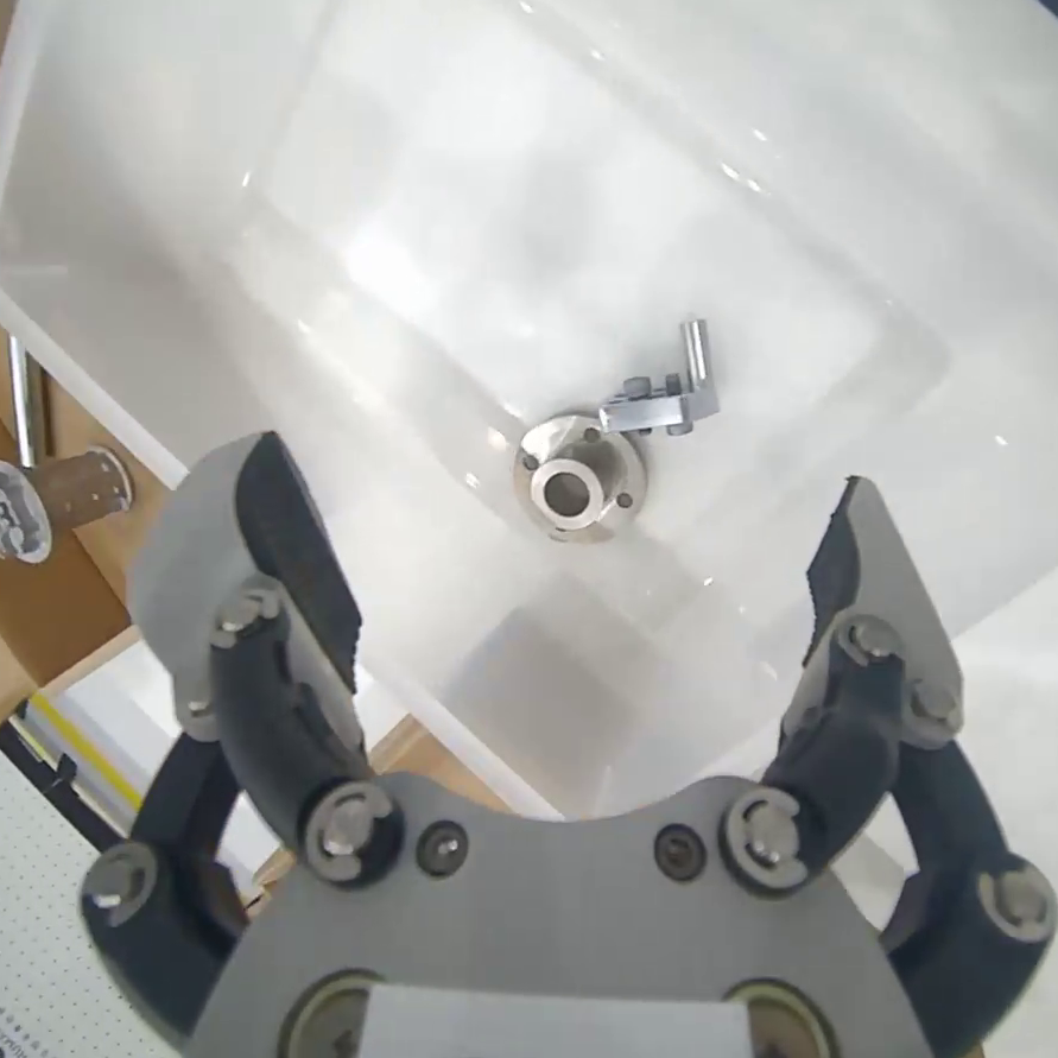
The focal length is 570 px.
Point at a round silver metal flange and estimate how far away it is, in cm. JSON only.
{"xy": [582, 480], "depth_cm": 22.2}
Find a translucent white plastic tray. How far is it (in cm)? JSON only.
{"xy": [381, 145], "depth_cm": 22.2}
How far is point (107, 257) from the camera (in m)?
0.250
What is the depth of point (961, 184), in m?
0.173
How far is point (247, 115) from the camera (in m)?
0.234
